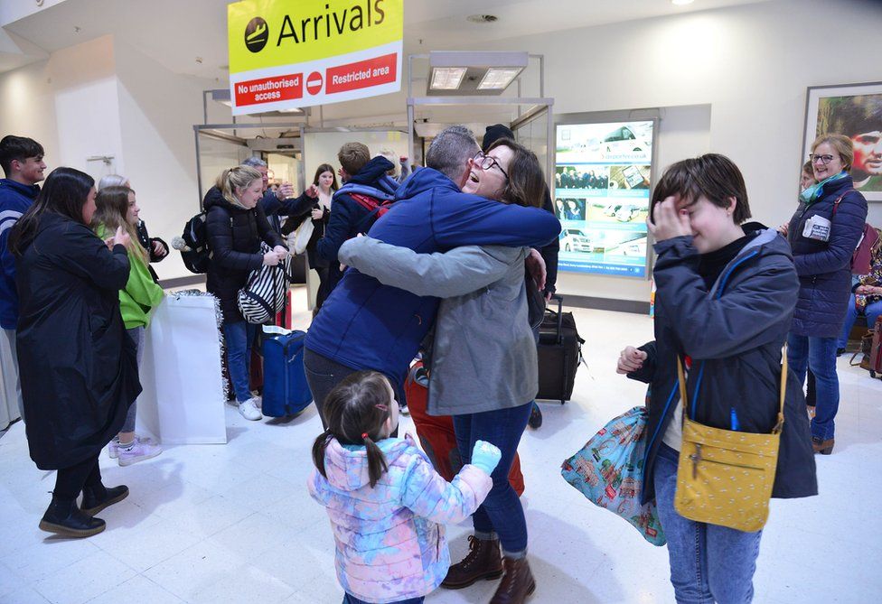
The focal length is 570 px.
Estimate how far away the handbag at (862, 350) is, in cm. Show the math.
Endpoints: (873, 330), (869, 372)
Real span ≈ 34.7 cm
Span in pixels = √((873 − 869)² + (372 − 330)²) = 42 px
Distance from the camera = focal length × real span / span in pixels = 570 × 34.7 / 42 = 470.9 cm
